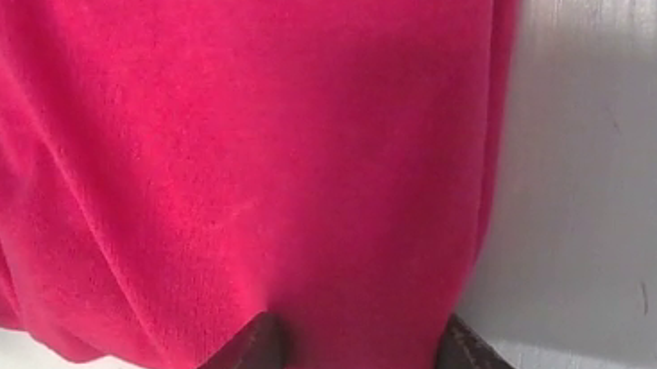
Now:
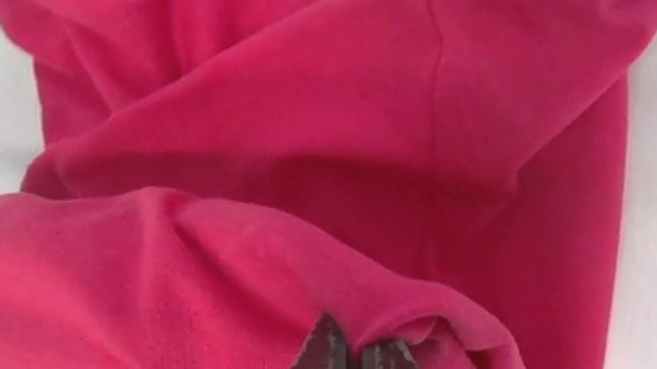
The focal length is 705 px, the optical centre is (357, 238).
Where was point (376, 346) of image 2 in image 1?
on the gripper
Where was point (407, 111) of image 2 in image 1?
out of view
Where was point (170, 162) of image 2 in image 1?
out of view
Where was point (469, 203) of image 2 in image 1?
out of view
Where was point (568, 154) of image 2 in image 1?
out of view
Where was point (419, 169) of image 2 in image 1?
out of view
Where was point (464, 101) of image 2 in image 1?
out of view
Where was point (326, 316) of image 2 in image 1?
moved
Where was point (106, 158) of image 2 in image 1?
out of view
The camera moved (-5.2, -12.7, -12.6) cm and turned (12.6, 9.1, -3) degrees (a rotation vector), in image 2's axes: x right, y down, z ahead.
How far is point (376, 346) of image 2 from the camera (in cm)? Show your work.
Same point in image 1: it moves with the camera, so can't triangulate
Estimated depth ≈ 12.1 cm
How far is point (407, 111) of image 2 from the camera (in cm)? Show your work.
Same point in image 1: out of view, so can't triangulate
Estimated depth ≈ 22.3 cm
